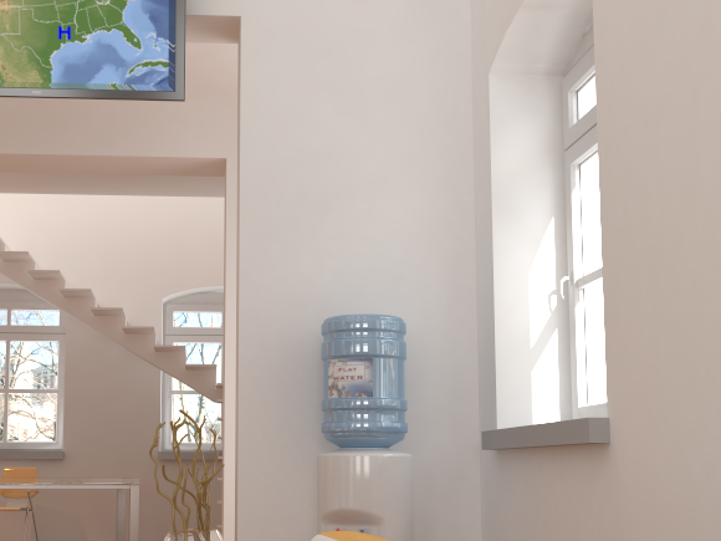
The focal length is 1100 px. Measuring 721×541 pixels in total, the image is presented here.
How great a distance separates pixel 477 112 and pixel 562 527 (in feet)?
7.04

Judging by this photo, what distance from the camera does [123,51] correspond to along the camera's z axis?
5112mm

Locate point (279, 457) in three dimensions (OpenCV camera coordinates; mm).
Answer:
(-372, 853, 4996)

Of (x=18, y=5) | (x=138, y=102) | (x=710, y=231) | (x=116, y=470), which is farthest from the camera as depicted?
(x=116, y=470)

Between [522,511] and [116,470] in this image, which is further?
[116,470]

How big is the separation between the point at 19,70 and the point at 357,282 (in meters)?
1.86

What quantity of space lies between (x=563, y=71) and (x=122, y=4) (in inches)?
80.6

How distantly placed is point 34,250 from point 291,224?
6.84 m

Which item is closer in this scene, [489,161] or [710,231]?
[710,231]

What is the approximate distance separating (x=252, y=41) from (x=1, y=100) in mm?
2987

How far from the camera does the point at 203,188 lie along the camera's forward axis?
398 inches

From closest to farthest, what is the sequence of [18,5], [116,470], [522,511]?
1. [522,511]
2. [18,5]
3. [116,470]

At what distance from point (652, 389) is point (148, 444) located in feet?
28.1

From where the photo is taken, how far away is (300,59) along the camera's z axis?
5.35 m

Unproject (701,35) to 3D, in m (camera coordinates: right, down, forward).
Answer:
(0.89, -0.61, 3.02)

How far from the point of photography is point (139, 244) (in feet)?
37.7

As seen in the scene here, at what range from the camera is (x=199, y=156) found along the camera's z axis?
7701mm

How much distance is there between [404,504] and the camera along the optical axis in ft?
15.2

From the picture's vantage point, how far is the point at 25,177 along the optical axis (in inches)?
379

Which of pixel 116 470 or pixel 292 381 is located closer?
pixel 292 381

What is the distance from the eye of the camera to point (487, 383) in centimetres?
503

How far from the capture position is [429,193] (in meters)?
5.33

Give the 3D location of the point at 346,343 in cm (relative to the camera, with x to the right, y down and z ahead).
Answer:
(-6, 31, 472)
